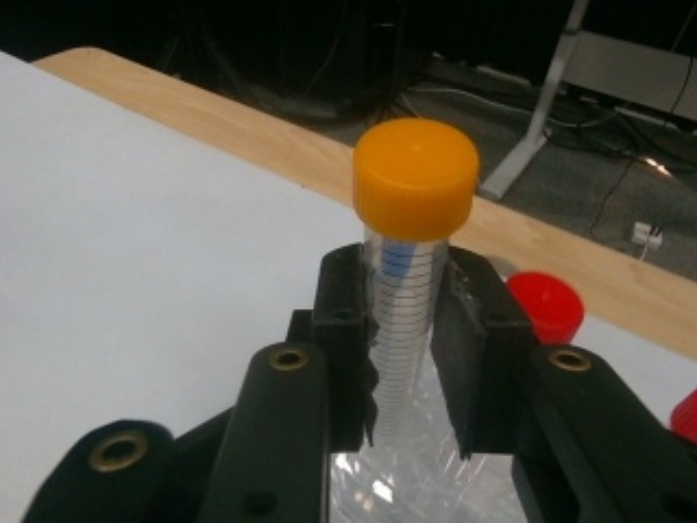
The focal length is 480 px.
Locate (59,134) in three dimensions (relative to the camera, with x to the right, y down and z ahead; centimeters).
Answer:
(-23.9, -10.6, 39.3)

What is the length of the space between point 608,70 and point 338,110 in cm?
83.1

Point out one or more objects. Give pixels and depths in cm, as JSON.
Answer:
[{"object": "orange-capped tube", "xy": [412, 247], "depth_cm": 7.1}]

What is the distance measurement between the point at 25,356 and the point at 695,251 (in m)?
1.522

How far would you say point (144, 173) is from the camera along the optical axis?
361mm

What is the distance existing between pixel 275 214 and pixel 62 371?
16.0 cm

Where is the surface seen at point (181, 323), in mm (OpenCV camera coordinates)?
(-92, 34, 264)

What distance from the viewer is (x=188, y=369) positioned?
0.244 m

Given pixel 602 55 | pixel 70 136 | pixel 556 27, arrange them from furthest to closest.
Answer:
pixel 556 27 > pixel 602 55 > pixel 70 136

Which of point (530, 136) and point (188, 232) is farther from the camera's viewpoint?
point (530, 136)

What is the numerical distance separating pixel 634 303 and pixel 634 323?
1.9cm

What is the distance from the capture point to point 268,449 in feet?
0.173

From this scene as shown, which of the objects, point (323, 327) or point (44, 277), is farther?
point (44, 277)

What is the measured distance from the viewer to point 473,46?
1934mm

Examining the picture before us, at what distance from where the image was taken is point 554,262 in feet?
1.122

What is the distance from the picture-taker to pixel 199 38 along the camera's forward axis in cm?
142.2

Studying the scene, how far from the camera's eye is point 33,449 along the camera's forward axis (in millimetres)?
211

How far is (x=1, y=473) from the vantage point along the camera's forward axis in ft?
0.667
